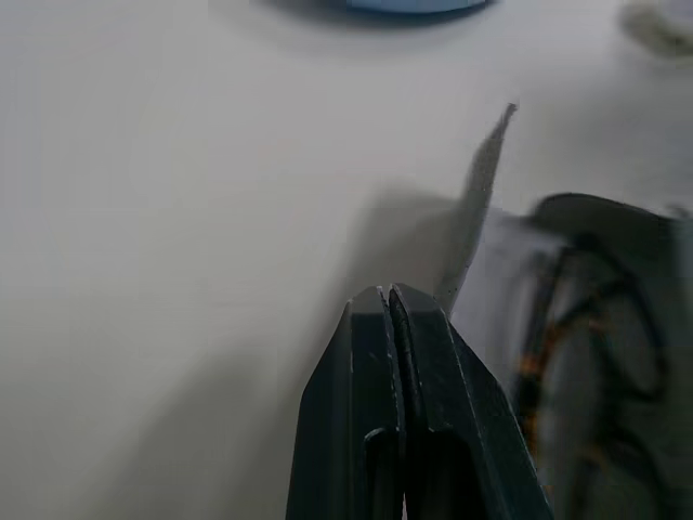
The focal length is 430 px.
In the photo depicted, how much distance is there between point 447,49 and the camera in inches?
8.61

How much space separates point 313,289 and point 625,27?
0.786 feet

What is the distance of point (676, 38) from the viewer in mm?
236

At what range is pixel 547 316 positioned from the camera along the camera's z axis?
142 mm

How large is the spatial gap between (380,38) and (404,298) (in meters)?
0.186

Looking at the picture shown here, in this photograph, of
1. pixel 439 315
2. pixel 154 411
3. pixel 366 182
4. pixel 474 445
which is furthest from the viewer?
pixel 366 182

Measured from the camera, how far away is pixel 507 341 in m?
0.140

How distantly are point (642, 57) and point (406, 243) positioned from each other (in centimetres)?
18.4

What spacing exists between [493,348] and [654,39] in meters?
0.219

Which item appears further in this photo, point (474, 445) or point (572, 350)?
point (572, 350)

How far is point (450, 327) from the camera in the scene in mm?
74

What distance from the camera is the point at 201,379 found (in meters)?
0.131

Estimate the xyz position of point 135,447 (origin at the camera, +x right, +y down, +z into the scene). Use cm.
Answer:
(-6.0, 5.3, 12.0)

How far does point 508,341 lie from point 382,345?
85 millimetres

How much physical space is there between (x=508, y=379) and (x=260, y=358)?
0.256ft

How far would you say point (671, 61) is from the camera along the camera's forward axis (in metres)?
0.228

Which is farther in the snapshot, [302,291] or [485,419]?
[302,291]

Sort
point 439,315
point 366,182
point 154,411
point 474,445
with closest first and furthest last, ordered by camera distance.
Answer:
point 474,445 → point 439,315 → point 154,411 → point 366,182

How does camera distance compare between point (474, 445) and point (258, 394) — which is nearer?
point (474, 445)

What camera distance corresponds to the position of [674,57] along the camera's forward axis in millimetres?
229

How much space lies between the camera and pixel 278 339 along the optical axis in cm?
13.9

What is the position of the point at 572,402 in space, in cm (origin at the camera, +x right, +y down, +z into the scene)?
(6.7, 4.2, 12.6)

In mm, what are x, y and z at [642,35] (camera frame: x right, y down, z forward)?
(166, -128, 237)
